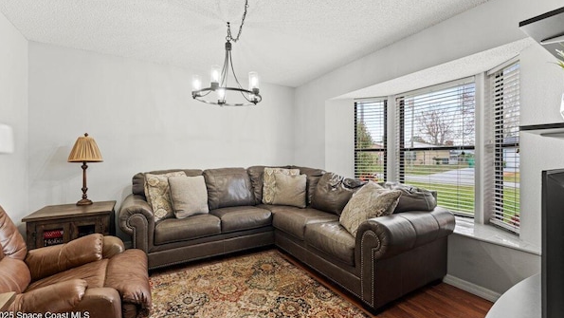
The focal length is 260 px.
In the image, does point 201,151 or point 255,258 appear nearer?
point 255,258

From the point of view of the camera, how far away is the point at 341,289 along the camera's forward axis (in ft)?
7.65

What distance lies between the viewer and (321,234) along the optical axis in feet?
7.90

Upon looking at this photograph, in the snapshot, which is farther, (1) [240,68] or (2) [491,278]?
(1) [240,68]

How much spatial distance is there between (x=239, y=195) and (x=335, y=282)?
6.10 feet

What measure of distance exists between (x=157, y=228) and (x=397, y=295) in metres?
2.36

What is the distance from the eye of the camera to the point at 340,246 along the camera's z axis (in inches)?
85.8

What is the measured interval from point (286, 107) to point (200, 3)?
2.69 meters

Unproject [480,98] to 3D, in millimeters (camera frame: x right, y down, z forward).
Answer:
(2085, -637, 2659)

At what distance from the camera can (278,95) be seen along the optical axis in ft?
15.2

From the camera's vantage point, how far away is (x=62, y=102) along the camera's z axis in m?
3.10

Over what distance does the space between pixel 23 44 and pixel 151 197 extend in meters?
2.10

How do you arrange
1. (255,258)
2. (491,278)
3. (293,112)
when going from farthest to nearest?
(293,112) → (255,258) → (491,278)

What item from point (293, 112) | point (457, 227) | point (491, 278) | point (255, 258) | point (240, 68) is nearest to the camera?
point (491, 278)

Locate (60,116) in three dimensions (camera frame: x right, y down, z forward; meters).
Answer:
(-2.61, -0.50, 3.08)

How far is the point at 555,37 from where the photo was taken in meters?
0.78

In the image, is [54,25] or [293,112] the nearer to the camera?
[54,25]

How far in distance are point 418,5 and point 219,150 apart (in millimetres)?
3102

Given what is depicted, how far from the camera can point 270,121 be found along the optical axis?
454 centimetres

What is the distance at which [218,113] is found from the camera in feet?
13.3

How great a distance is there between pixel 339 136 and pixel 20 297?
3784mm

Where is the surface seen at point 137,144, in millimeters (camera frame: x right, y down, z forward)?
(-1928, -190, 3485)

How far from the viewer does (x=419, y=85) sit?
10.4ft
